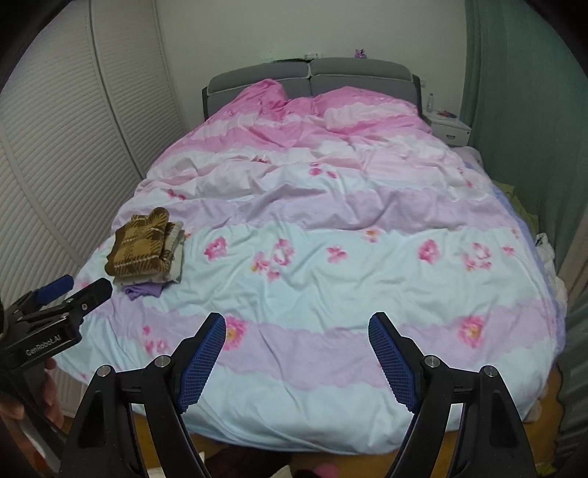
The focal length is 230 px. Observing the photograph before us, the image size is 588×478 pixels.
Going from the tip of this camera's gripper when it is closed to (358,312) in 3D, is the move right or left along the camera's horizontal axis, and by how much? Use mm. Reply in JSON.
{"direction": "right", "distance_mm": 131}

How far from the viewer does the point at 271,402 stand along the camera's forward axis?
365mm

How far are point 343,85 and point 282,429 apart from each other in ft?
6.783

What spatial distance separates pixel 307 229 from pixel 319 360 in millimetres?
323

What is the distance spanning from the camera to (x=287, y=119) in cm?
95.7

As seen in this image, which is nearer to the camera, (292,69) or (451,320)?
(451,320)

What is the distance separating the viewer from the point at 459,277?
1.536 ft

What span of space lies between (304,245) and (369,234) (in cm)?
17.5

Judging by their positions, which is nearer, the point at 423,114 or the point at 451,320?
the point at 451,320

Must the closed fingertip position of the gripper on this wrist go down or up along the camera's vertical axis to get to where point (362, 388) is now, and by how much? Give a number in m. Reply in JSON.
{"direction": "down", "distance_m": 0.223}

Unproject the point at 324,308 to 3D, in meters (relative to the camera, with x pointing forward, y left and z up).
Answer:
(0.482, -0.059, -0.120)

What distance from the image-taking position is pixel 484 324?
0.390 metres

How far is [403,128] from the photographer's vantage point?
0.775 meters

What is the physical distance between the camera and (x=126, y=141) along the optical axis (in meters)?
1.239

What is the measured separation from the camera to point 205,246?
1.904 feet

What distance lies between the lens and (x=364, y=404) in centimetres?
34.7

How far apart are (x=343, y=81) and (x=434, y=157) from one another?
130.0 centimetres

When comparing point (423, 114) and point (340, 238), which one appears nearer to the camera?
point (340, 238)

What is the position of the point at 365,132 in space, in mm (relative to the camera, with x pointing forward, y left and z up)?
(828, -287, 508)

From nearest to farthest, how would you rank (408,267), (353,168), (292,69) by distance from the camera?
(408,267), (353,168), (292,69)

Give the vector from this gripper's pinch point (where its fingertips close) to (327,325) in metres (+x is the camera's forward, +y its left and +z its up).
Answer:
(0.332, -0.063, -0.116)

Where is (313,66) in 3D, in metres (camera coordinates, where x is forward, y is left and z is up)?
(1.420, -0.133, 1.560)

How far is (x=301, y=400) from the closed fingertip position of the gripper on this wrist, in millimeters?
337

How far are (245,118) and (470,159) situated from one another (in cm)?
150.2

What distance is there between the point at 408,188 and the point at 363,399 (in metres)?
0.537

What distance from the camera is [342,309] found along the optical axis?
0.476 metres

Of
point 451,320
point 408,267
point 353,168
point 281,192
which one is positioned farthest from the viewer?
point 353,168
